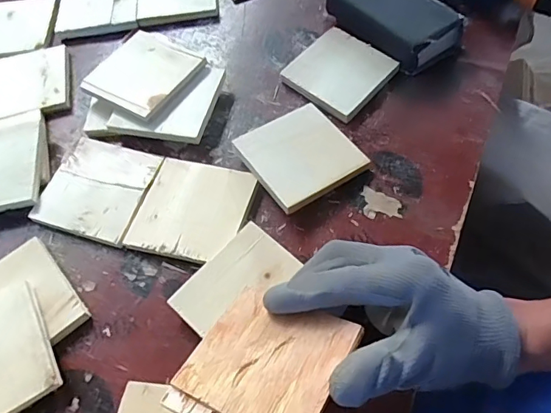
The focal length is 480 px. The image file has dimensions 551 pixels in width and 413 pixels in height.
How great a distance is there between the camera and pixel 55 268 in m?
0.398

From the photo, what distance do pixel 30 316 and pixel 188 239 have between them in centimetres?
12.5

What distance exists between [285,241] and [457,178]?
162 mm

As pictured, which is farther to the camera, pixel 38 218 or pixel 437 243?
pixel 38 218

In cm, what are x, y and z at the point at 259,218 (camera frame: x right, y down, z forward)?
(-1.3, 1.1, 41.4)

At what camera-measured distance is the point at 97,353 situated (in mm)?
369

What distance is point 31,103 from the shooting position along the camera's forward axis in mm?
498

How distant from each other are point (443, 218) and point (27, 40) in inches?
18.77

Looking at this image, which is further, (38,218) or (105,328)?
(38,218)

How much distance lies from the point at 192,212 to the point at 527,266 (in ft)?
1.611

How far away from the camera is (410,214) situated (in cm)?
39.6

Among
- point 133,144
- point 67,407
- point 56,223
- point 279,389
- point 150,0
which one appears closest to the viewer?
point 279,389

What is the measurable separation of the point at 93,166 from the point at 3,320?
0.148m

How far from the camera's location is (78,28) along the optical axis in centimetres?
54.1

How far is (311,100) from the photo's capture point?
46.4 centimetres

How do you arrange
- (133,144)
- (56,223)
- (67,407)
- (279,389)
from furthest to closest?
(133,144)
(56,223)
(67,407)
(279,389)

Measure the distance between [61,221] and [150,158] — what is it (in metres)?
0.090

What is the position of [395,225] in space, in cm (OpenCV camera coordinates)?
(10.1, 1.6, 39.1)

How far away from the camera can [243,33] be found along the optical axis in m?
0.526

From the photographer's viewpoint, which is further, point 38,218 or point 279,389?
point 38,218

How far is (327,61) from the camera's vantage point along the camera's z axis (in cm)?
47.8

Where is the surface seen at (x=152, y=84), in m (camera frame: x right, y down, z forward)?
(-0.115, -0.115, 0.459)

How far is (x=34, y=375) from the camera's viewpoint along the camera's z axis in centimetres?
34.9
